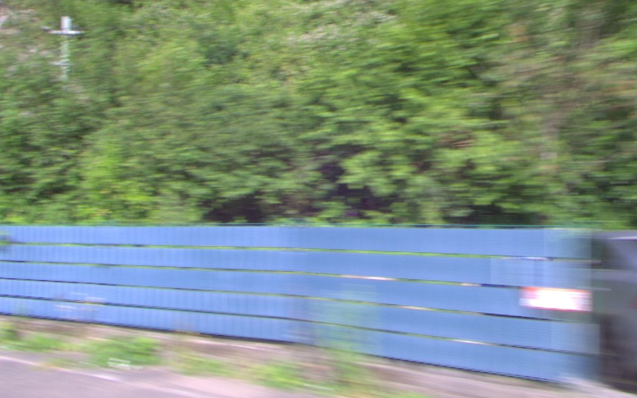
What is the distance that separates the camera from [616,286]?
4768 millimetres

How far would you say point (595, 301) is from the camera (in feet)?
16.7

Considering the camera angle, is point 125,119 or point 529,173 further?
point 125,119

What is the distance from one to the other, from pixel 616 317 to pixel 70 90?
1166 cm

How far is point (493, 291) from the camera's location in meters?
3.70

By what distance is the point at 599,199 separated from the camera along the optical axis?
11.3 meters

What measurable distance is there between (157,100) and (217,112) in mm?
1488

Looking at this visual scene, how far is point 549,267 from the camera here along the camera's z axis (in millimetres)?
3521

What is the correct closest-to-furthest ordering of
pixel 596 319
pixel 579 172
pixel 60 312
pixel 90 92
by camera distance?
pixel 596 319 < pixel 60 312 < pixel 579 172 < pixel 90 92

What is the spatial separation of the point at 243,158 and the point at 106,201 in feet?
10.3

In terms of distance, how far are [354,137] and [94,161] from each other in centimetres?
555

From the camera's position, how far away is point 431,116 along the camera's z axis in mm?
10170

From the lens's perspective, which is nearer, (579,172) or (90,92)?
(579,172)

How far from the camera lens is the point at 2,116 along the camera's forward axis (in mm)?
13140

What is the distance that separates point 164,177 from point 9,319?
6.98 m

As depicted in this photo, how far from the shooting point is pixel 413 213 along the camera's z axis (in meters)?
11.4

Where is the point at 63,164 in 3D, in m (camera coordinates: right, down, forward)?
(-6.18, -0.80, 12.89)

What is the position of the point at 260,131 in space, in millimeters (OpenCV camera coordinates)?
(-1283, -1425, 11706)

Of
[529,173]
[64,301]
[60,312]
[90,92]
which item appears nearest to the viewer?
[60,312]

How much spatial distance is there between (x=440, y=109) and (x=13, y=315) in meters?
7.66

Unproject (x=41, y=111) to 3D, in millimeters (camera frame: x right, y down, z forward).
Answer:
(-6543, -1992, 12637)

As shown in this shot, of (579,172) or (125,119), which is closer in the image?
(579,172)

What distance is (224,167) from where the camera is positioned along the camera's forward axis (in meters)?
12.1
